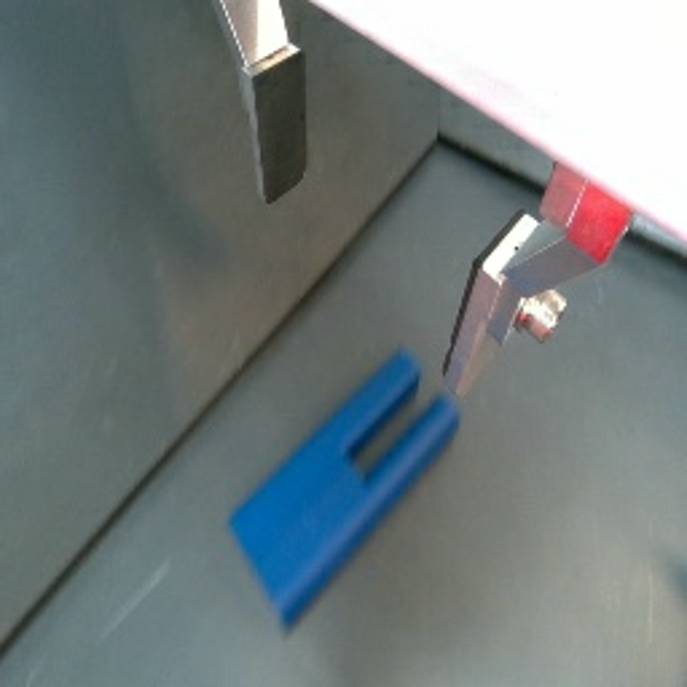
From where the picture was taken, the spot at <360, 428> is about 18.6 centimetres away.
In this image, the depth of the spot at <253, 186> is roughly 21.6 centimetres.
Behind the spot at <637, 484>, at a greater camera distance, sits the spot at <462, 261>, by 6.7 centimetres.
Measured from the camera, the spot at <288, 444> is 19.9 centimetres away.
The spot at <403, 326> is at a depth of 23.1 centimetres.
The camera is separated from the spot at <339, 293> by 24.2 centimetres.
